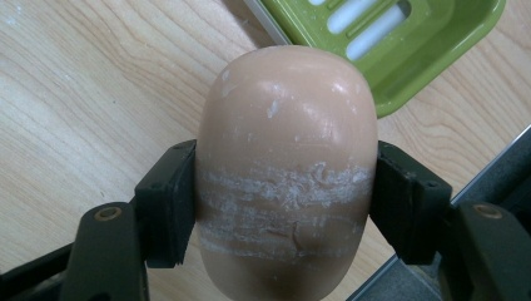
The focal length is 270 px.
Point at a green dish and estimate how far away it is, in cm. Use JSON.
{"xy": [445, 25], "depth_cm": 13.4}
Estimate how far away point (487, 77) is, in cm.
16.3
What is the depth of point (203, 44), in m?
0.142
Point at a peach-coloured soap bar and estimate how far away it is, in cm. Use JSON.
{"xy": [288, 141], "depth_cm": 6.9}
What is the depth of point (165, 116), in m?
0.149
